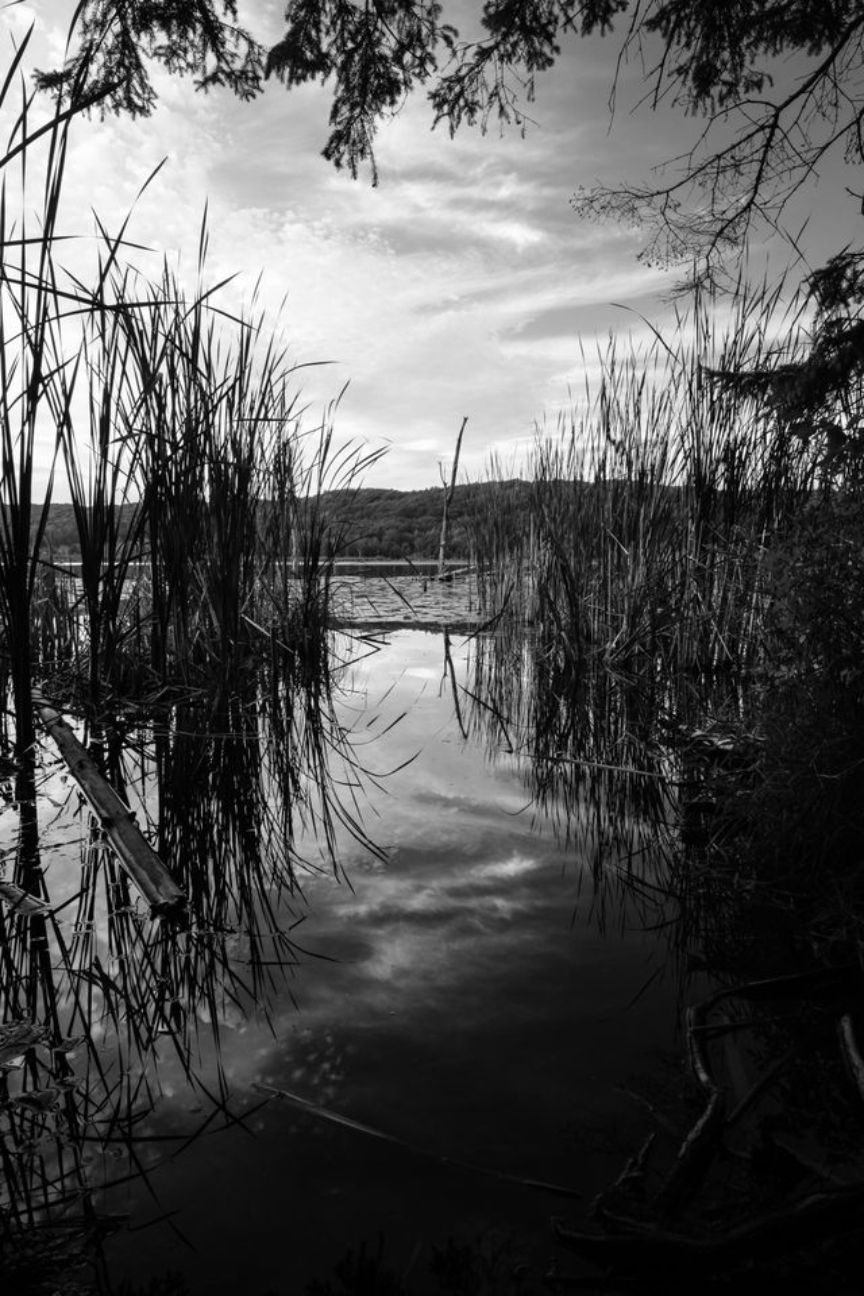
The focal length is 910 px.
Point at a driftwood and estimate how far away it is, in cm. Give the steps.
Pixel: (114, 817)
Edge pixels: (35, 690), (178, 917)
Size in the image = √((178 − 35)² + (917 − 690)²) = 268 px
Physical size ≈ 130.0 cm
Distance = focal length × physical size ÷ size in the image = 910 × 130.0 ÷ 268 = 441.4 cm
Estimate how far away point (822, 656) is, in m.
4.685
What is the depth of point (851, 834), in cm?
419.2
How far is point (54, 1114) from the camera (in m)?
2.899
